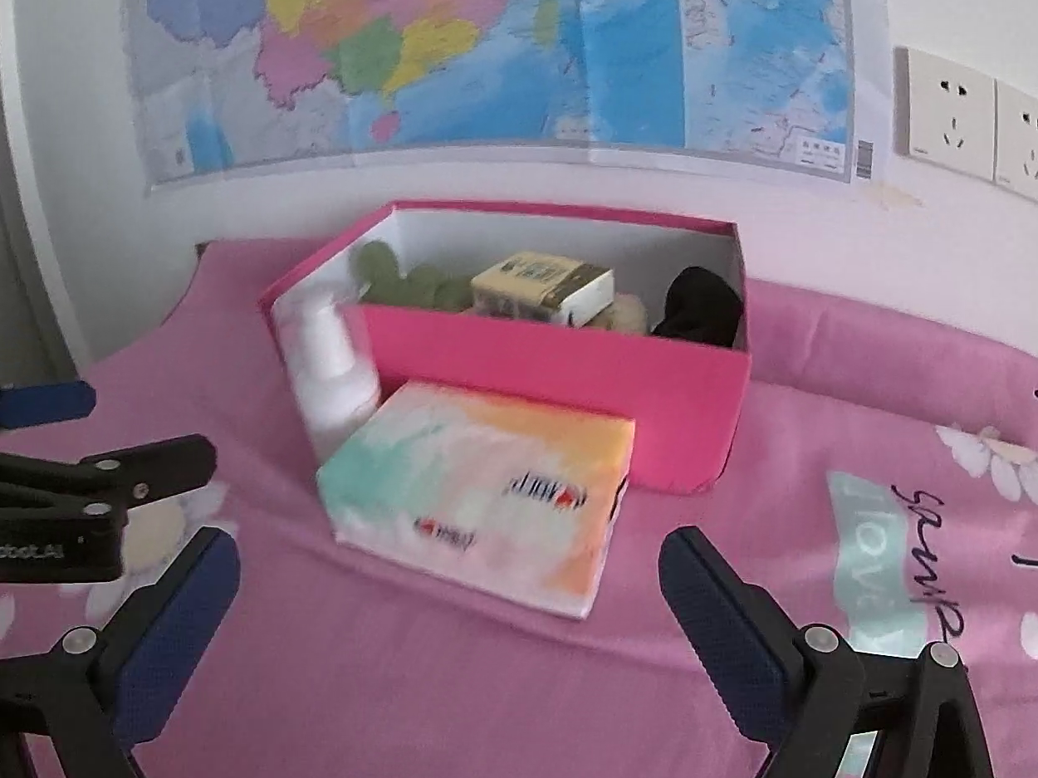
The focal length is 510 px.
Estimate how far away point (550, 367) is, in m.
0.240
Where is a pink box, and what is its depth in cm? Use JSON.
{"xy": [679, 390], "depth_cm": 21.7}
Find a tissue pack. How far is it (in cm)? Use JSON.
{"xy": [499, 496], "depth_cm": 19.7}
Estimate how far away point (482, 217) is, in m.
0.397
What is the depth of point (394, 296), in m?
0.352
